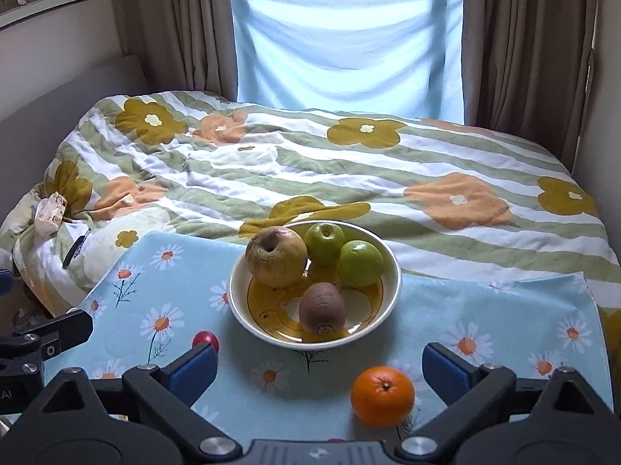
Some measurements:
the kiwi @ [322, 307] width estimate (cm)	5.1
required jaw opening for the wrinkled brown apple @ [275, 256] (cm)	7.0
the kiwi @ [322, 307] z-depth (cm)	34.5
